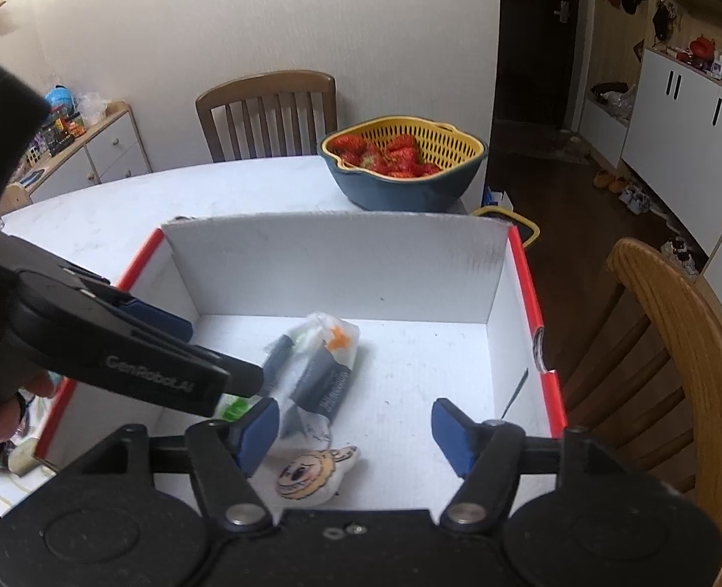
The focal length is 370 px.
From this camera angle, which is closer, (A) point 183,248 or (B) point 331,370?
(B) point 331,370

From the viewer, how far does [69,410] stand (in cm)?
17.2

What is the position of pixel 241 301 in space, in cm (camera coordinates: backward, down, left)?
(-33.7, 0.7, 11.0)

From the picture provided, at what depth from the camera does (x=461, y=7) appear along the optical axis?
0.89 meters

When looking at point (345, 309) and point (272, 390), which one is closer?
point (272, 390)

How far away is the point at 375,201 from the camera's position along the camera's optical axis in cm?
41.5

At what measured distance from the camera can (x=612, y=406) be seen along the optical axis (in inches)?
16.94

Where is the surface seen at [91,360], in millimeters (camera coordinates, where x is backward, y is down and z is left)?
(-93, 19, 83)

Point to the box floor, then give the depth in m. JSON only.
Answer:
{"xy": [416, 377], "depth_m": 0.293}

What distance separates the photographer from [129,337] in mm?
102

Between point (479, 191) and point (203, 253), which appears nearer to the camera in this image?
point (203, 253)

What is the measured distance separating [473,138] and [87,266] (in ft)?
1.83

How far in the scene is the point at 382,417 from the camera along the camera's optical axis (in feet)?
0.89

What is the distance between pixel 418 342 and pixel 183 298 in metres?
0.22

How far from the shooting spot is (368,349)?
315 millimetres

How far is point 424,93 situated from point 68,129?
1.22 m

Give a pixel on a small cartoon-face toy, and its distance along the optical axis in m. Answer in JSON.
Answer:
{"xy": [310, 473], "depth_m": 0.206}

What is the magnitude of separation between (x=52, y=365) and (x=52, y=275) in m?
0.07

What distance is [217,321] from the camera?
0.35 meters
